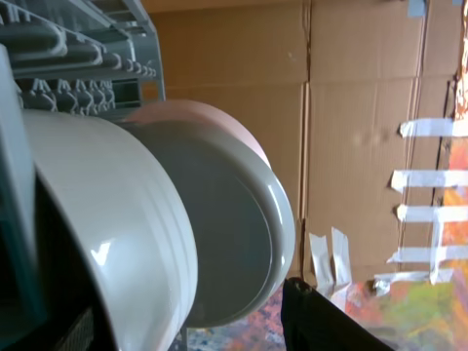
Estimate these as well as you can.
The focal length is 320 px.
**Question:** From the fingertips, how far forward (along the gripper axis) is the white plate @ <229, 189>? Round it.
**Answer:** ~0.12 m

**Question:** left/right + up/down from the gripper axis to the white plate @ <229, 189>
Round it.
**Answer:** 0.02 m right and 0.03 m down

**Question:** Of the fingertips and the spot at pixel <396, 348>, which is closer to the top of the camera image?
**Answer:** the fingertips

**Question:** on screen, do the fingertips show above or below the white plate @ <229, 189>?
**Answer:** below

